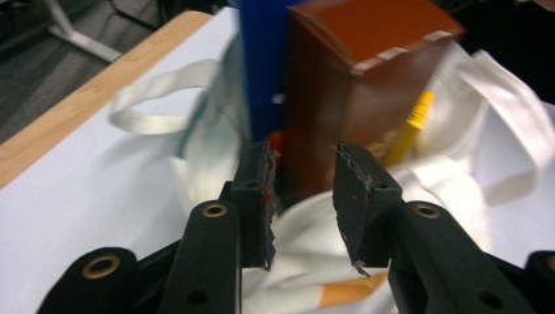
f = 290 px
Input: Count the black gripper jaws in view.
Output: Two
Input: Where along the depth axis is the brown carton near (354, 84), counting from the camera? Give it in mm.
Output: 120 millimeters.
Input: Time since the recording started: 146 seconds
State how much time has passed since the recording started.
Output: 146 seconds
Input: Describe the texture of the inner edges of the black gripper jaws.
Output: Rough and ragged
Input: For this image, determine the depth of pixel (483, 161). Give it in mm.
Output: 305 millimeters.
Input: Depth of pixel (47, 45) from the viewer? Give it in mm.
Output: 1414 millimeters.
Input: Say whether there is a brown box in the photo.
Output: Yes, there is.
